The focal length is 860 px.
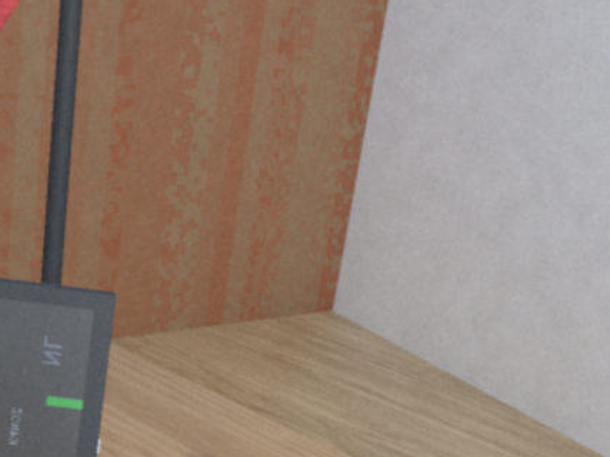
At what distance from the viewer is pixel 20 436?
39.6 cm

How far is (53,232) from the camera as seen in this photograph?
1.842 ft

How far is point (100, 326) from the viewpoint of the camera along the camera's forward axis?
0.40 metres

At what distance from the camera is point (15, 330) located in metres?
0.40

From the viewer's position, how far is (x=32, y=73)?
272.7 centimetres
